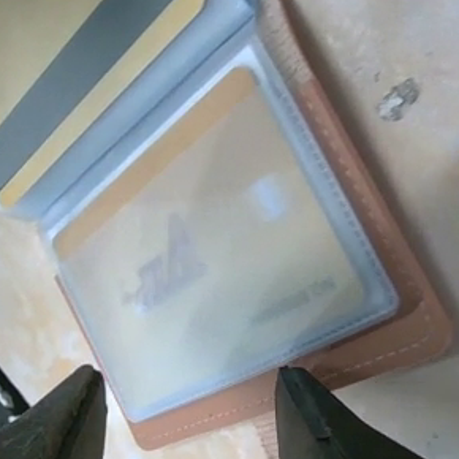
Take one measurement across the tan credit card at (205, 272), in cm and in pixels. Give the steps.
Real size ~ 5.9 cm
Opposite edges: (143, 154), (258, 373)
Size in the image = sqrt((258 - 143)**2 + (373 - 154)**2) = 247 px
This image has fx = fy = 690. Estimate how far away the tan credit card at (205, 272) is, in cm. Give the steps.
Distance from the camera = focal length * real size / size in the image = 690 * 5.9 / 247 = 16.5 cm
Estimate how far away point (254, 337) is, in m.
0.16
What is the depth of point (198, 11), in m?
0.14
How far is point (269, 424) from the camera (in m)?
0.17
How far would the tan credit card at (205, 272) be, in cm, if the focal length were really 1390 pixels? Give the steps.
Distance from the camera = focal length * real size / size in the image = 1390 * 5.9 / 247 = 33.2 cm
